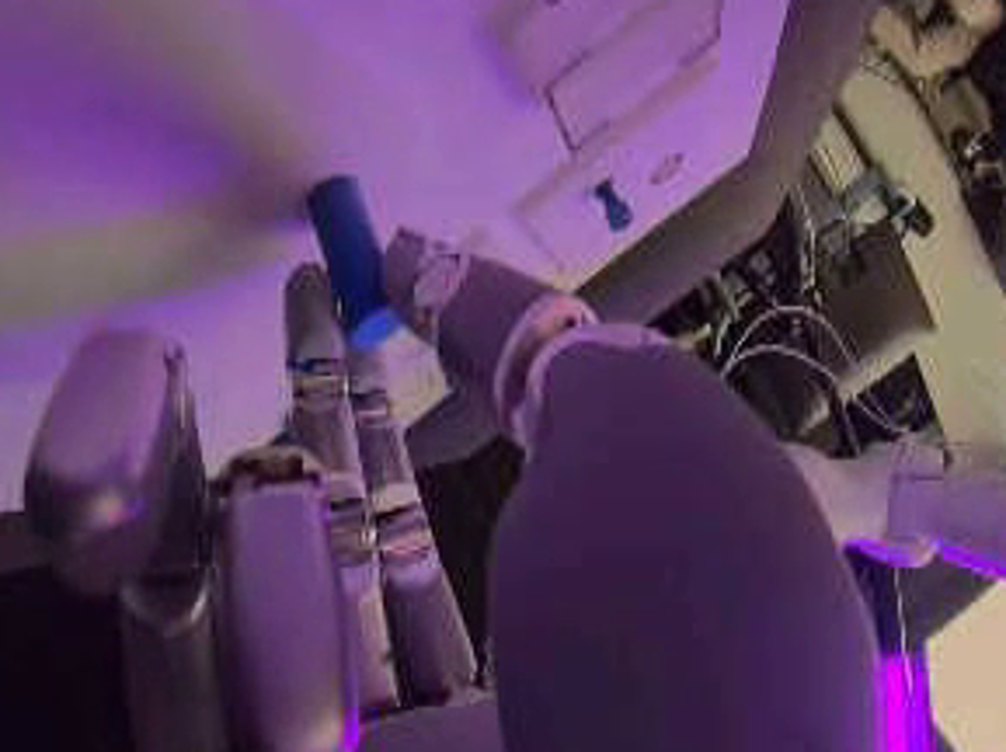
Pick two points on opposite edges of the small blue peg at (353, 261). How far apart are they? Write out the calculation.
True size ~ 4.3 cm
Edges: (327, 178), (379, 341)
Size in pixels = sqrt((379 - 327)**2 + (341 - 178)**2) = 171 px
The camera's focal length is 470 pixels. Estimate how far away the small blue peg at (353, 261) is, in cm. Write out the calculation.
Depth = focal length * true size / size in pixels = 470 * 4.3 / 171 = 11.8 cm
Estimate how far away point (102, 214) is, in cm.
9.1
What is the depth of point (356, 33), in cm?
9.8
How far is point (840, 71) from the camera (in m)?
0.260
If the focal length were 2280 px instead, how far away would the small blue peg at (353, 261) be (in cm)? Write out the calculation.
Depth = focal length * true size / size in pixels = 2280 * 4.3 / 171 = 57.3 cm
